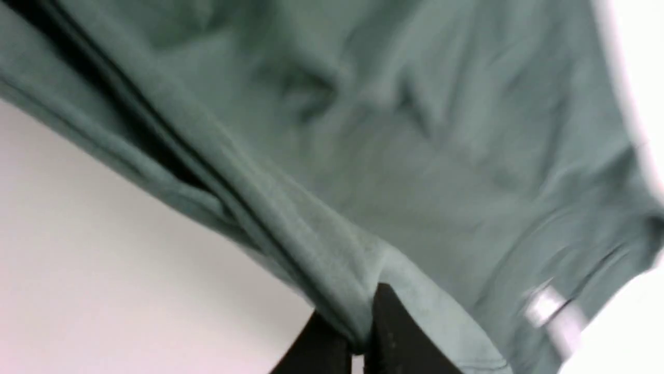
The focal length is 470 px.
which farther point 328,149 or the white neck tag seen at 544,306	the white neck tag seen at 544,306
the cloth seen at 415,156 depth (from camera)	11.8 inches
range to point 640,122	14.2 inches
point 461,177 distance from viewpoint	12.1 inches
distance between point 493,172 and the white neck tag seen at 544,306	4.2 inches
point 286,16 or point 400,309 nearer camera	point 400,309
